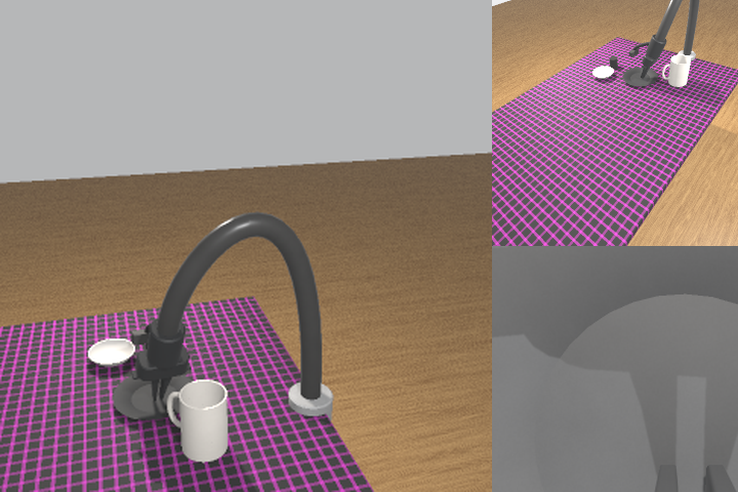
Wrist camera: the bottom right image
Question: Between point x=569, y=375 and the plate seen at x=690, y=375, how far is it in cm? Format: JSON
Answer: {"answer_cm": 3.8}

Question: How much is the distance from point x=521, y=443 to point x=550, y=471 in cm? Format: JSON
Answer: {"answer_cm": 1.3}

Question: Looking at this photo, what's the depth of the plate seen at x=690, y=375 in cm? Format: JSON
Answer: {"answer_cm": 10.9}

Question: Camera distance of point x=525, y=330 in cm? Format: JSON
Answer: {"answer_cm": 11.1}

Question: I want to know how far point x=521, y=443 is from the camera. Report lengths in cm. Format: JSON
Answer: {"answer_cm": 11.9}

